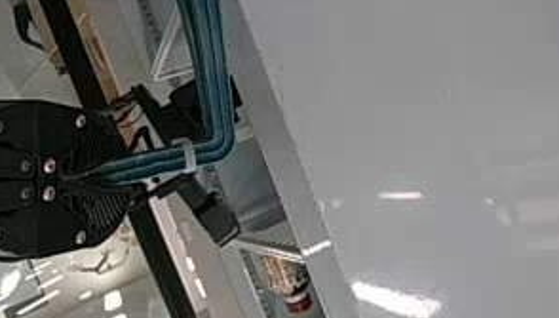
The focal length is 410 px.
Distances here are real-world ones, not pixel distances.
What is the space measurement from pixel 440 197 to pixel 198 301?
1.723 ft

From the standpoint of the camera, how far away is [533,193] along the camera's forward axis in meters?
0.271

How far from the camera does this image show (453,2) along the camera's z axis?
0.859ft

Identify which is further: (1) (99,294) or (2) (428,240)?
(1) (99,294)

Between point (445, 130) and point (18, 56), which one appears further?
point (18, 56)

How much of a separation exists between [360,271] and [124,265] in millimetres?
532

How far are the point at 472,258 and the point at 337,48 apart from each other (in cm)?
15.0

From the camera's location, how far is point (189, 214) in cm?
66.9

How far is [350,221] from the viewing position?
0.228m

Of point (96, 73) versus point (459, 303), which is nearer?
point (459, 303)

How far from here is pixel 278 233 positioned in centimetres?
50.3

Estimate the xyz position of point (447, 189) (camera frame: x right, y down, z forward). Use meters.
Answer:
(0.101, 0.019, 0.251)

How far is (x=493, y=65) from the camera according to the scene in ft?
0.879

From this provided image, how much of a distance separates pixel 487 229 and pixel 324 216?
0.111 m

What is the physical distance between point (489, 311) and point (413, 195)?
0.090m

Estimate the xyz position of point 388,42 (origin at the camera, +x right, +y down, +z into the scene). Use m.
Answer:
(0.063, -0.067, 0.245)

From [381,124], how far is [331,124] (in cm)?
3.1

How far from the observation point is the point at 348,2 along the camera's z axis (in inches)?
9.39

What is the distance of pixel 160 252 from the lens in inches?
25.10

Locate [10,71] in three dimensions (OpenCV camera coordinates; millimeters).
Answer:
(-444, -145, 663)

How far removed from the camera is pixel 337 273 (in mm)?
229
